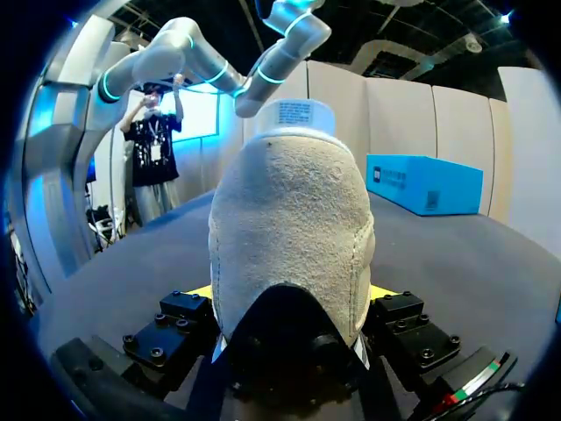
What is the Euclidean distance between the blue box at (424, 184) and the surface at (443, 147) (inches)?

73.3 in

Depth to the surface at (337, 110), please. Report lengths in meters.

1.537 m

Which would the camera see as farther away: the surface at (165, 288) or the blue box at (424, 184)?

the blue box at (424, 184)

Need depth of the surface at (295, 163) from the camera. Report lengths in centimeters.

7.4 cm

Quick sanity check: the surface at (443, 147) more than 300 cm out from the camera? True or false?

false

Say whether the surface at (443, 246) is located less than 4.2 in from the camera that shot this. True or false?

false

